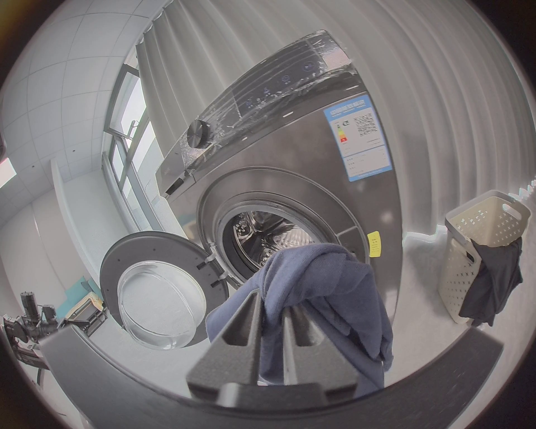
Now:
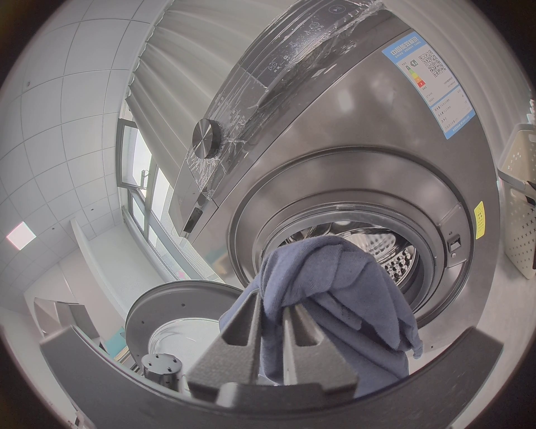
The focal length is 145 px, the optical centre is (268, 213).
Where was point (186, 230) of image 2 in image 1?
[167, 192]
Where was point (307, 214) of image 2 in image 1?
[252, 203]
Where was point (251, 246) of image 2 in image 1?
[214, 216]
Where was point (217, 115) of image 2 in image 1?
[208, 120]
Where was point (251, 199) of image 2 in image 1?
[219, 183]
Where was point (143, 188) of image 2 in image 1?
[129, 138]
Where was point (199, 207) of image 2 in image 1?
[182, 178]
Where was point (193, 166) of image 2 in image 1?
[184, 147]
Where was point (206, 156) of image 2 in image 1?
[195, 146]
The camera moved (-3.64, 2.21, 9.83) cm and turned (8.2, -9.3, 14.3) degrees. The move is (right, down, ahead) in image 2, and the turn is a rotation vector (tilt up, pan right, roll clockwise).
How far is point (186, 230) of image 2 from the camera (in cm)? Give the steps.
Same point in image 1: (167, 192)
Lens distortion: too large to triangulate
Depth ≈ 33.6 cm
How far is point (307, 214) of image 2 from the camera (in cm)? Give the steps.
Same point in image 1: (252, 203)
Lens distortion: small
With the camera's turn undone = (252, 203) rotated by (-8.2, 9.3, -14.3) degrees = (276, 225)
Disparity in x = 276 - 307 = -31 px
Pixels from centre = 276 - 268 = 8 px
Depth = (focal length × move right - pixels from centre × move ahead) / disparity = (145 × (-3.64) - 8 × 9.83) / (-31) = (-527.8 - 78.64) / (-31) = -606.44 / (-31) = 19.6 cm
